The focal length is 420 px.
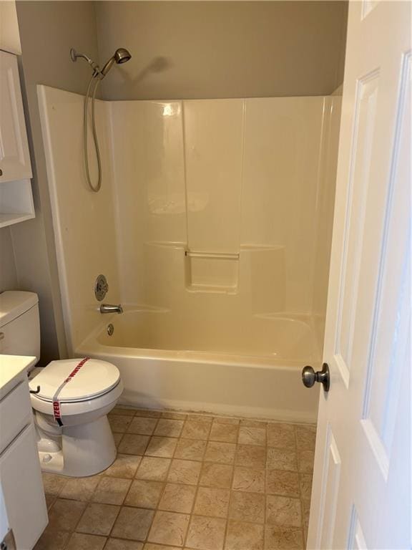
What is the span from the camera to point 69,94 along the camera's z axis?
2.21 m

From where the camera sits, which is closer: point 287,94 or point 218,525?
point 218,525

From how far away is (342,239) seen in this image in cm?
94

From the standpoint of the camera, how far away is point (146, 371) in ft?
7.75

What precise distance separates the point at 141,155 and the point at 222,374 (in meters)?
1.54

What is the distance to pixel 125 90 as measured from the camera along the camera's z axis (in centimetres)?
273

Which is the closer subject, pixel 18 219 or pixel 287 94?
pixel 18 219

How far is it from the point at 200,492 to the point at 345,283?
1.38 metres

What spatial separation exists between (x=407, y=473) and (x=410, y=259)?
283mm

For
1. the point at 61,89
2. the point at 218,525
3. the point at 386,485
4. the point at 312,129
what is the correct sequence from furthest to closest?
the point at 312,129
the point at 61,89
the point at 218,525
the point at 386,485

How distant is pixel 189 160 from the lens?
9.02 feet

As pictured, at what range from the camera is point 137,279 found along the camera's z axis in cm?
304

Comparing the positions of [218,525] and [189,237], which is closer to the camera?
[218,525]

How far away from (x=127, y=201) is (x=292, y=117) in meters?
1.21

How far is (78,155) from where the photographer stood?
2355 millimetres

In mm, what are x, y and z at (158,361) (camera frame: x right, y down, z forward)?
(-266, 482, 2328)

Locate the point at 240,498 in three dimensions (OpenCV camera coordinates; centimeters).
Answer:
(15, 97, 182)

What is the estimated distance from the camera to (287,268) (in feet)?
9.20

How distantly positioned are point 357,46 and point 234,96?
1951 millimetres

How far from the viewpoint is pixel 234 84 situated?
262 cm

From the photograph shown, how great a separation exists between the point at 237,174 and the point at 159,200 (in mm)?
561

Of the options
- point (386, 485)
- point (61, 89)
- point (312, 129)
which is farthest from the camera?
point (312, 129)

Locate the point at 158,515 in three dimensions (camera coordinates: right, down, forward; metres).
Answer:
(-0.20, 1.00, 1.74)
